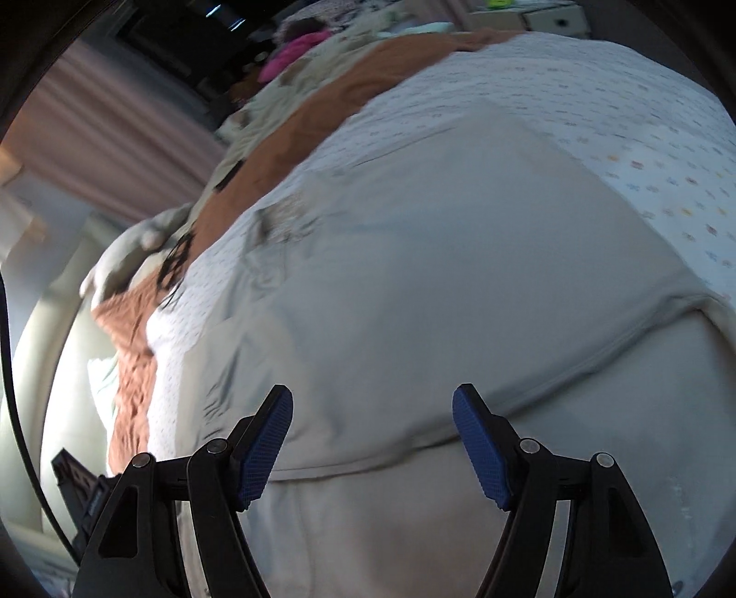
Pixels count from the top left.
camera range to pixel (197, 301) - 22 inches
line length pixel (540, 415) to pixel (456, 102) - 15 inches
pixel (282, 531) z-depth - 7 inches
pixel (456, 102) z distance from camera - 12 inches
